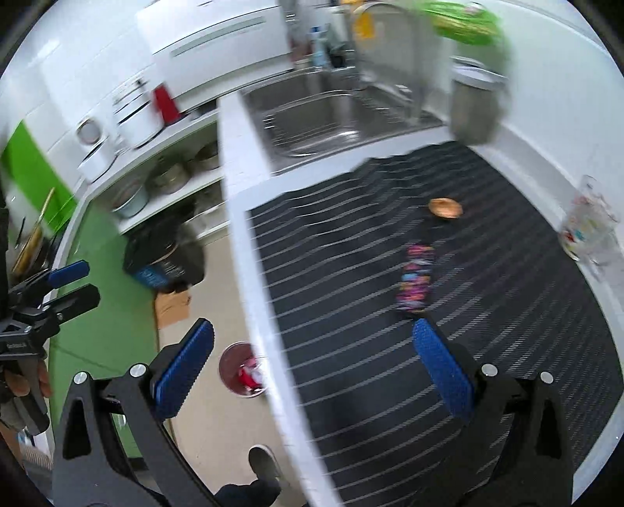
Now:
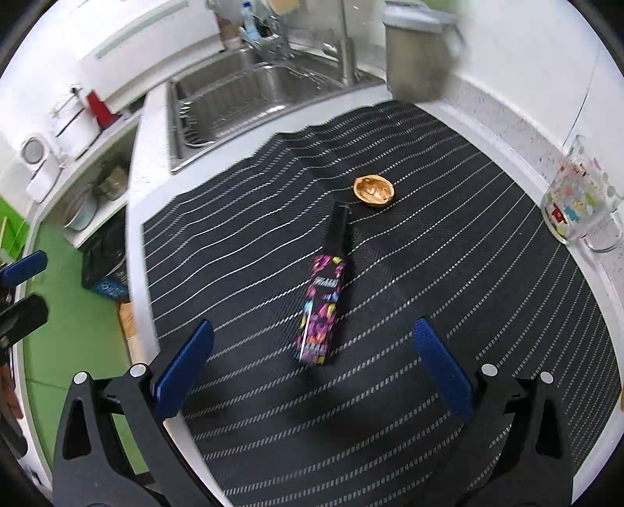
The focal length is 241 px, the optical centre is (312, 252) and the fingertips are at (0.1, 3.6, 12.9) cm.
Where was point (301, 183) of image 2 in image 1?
[393, 198]
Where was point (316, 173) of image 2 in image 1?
[402, 192]
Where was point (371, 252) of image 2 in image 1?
[445, 252]
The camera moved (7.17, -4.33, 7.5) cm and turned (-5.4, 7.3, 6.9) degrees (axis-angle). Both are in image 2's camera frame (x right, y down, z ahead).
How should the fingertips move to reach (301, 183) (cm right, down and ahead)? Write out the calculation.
In image 1: (393, 198)
Lens distortion: too large to triangulate
Estimated depth ~ 23.6 cm
Right of the camera = (x - centre x) * depth / focal length = (301 - 312) * 23.6 / 241 = -1.1 cm
Down from the camera = (y - centre y) * depth / focal length = (183 - 252) * 23.6 / 241 = -6.8 cm
Offset = (right, down, depth) - fingertips = (-1.1, -6.8, 23.6) - (0.1, 3.6, 12.9) = (-1.2, -10.4, 10.7) cm
If I closed now, would that point be between the fingertips? no
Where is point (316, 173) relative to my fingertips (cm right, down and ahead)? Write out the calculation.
In image 1: (402, 192)
Lens distortion: too large to triangulate
Estimated depth ~ 23.7 cm
Right of the camera ~ 0.4 cm
Down from the camera ~ -8.1 cm
Offset = (right, down, depth) - fingertips = (0.4, -8.1, 23.7) - (0.1, 3.6, 12.9) = (0.3, -11.7, 10.8) cm
If I closed now, would that point be between the fingertips? no
